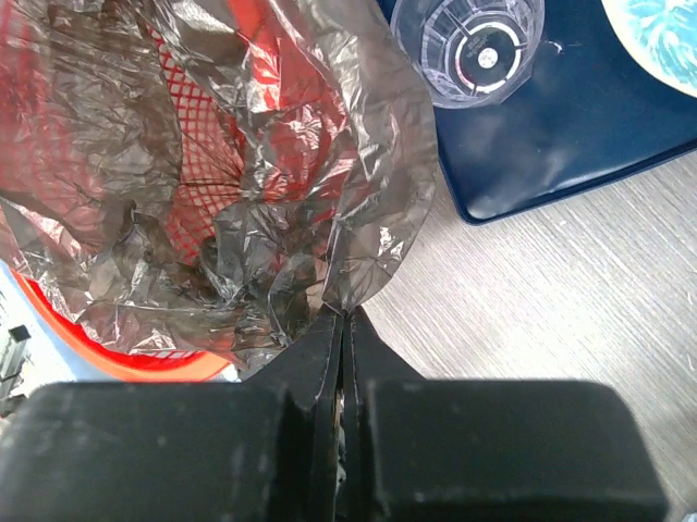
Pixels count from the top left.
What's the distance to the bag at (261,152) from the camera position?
18.4cm

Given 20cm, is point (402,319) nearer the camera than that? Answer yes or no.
no

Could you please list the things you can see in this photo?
I can see a gripper, a thin plastic bag, a red mesh basket, a clear cup, a blue tray, and part of a round item with a blue and white pattern.

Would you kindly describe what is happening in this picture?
A dark two-fingered gripper is at the edge of a crinkled see-through bag in a holed container, next to a tray on a light grey surface.

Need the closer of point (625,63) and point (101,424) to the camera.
point (101,424)

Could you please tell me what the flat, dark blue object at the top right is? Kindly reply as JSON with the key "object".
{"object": "tray"}

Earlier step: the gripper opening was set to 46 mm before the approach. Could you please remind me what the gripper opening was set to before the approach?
It was 46 mm.

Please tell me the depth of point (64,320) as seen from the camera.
26.3cm

